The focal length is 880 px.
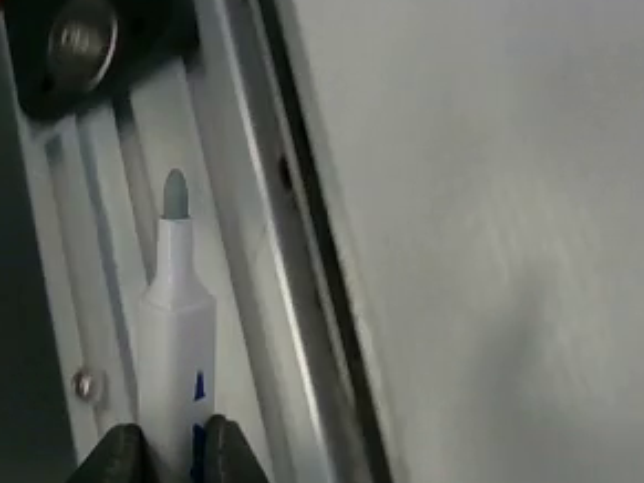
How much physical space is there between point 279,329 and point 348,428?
0.031m

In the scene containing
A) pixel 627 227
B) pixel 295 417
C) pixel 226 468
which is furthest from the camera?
pixel 295 417

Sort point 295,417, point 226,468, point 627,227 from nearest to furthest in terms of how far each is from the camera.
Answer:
point 226,468, point 627,227, point 295,417

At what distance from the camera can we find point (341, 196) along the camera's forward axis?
0.728 ft

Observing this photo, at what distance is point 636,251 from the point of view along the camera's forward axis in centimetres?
18.6

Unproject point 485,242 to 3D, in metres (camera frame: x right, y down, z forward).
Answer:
(0.036, 0.001, 0.202)

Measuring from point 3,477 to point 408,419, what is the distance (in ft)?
0.490

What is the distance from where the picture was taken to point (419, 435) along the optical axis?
20.5 cm

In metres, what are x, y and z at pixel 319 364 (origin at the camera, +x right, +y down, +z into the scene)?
(-0.001, 0.031, 0.218)

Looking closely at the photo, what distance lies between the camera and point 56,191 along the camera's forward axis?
0.893 ft

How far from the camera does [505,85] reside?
204 millimetres

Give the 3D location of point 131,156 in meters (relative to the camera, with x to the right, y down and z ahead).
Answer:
(-0.057, -0.025, 0.259)

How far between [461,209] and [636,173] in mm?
37

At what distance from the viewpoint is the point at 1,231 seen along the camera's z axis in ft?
0.940

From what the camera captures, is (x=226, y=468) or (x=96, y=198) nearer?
(x=226, y=468)

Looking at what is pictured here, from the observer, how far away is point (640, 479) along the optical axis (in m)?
0.181

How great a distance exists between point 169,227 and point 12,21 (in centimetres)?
17.1

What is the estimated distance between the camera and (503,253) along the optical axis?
20.0 centimetres

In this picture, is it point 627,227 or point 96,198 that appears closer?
point 627,227

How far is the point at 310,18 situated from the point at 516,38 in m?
0.055

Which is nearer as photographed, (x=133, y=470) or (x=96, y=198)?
(x=133, y=470)

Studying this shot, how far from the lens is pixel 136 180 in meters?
0.256

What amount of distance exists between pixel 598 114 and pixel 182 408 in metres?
0.111
